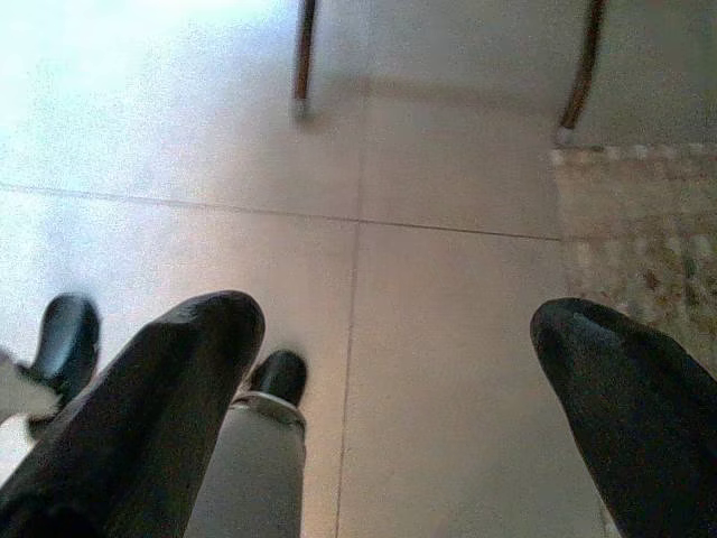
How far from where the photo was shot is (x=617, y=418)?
74mm

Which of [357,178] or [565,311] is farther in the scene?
[357,178]

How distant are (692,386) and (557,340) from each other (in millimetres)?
28

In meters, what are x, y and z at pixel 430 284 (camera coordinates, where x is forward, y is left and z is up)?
(0.680, -0.108, -0.027)

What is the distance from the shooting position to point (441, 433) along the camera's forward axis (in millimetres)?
661

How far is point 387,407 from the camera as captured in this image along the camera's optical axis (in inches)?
25.81

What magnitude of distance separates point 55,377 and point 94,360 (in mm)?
53

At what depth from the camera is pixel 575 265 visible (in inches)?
28.02

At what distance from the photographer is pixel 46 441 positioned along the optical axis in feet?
0.198

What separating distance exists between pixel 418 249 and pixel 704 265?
47.2 centimetres

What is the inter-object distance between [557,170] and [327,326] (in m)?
0.438

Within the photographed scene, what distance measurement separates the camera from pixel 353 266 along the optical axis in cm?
67.0

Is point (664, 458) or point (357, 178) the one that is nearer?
point (664, 458)

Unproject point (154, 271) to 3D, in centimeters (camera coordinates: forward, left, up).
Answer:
(63.9, 28.8, -0.8)

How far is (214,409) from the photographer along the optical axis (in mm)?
80

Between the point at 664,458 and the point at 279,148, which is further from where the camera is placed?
the point at 279,148

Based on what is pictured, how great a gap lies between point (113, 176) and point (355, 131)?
356mm

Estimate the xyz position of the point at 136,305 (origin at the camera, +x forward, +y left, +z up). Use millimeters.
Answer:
(631, 310, -55)

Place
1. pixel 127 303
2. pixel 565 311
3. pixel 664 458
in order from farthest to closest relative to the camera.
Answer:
pixel 127 303 > pixel 565 311 > pixel 664 458

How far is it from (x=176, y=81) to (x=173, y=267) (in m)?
0.277

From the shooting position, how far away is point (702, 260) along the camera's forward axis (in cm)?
73.1

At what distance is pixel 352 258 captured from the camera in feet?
2.200

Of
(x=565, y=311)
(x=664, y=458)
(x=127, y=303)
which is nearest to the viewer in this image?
(x=664, y=458)
